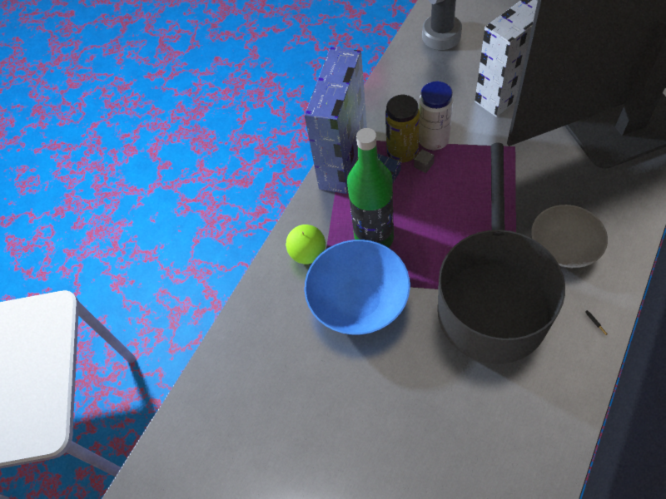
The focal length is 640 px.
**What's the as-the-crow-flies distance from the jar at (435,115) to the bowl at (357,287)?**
Straight-line distance, the jar at (435,115) to the bowl at (357,287): 0.36 m.

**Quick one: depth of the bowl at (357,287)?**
Seen from the camera, the bowl at (357,287) lies at a depth of 1.19 m.

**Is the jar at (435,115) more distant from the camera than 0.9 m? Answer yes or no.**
yes

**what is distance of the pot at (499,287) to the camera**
The image puts the pot at (499,287) at a depth of 1.16 m.

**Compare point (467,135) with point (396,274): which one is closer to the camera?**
Of point (467,135) and point (396,274), the camera is closer to point (396,274).

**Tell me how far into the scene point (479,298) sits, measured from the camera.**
Point (479,298) has a depth from the camera of 1.15 m.

